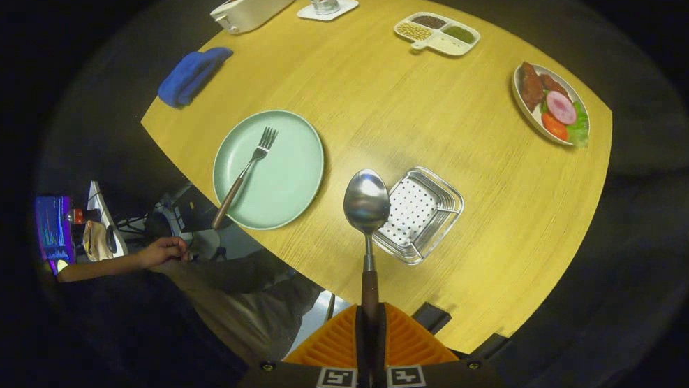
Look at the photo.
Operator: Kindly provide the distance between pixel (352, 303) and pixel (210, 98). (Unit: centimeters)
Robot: 57.3
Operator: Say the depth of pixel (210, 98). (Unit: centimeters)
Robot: 42.6
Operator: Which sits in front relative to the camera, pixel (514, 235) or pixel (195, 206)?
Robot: pixel (514, 235)
